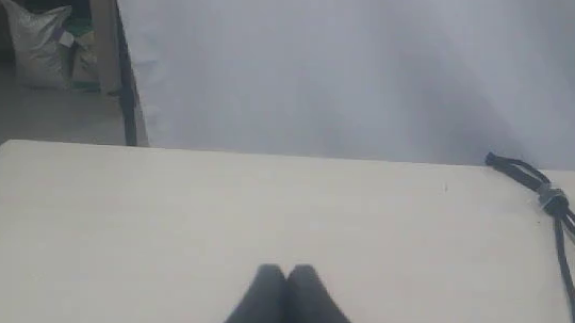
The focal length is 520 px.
What is the position of the knot expressed in the camera frame? Axes: x forward, y left, z up. Answer in millimeters.
(579, -288, -32)
